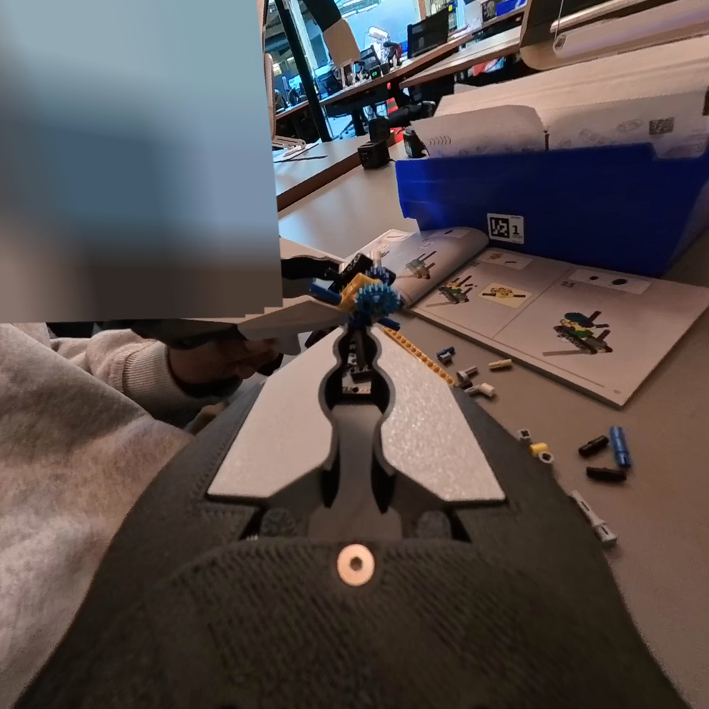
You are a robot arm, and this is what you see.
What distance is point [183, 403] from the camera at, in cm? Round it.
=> around 26 centimetres
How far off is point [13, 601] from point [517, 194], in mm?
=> around 409 millimetres
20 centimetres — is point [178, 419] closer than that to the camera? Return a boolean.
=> false
